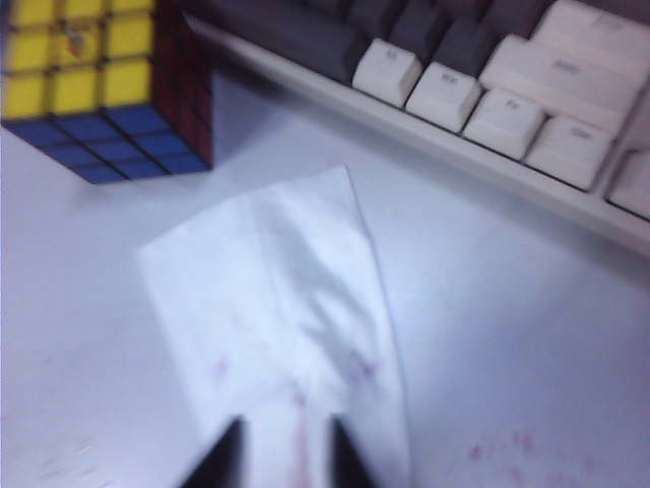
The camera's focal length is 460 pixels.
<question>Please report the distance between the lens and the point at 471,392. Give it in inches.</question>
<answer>7.0 in</answer>
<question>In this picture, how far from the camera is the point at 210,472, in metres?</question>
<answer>0.078 m</answer>
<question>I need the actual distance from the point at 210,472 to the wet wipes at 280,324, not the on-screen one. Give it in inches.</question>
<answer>4.6 in</answer>
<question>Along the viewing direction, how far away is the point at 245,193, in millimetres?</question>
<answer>215 mm</answer>
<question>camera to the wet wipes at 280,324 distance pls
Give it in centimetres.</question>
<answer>19.5 cm</answer>
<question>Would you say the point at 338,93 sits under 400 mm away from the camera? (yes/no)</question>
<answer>yes</answer>
